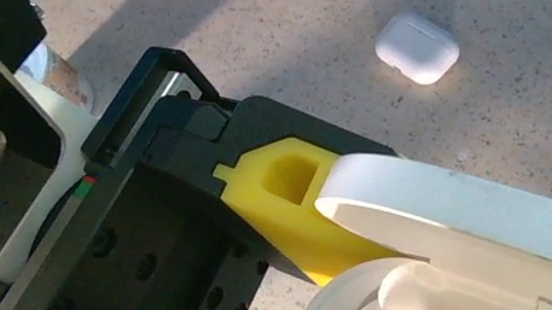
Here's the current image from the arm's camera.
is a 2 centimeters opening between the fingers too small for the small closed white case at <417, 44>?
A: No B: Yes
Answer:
B: Yes
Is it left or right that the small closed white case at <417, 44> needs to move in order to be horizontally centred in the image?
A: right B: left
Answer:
B: left
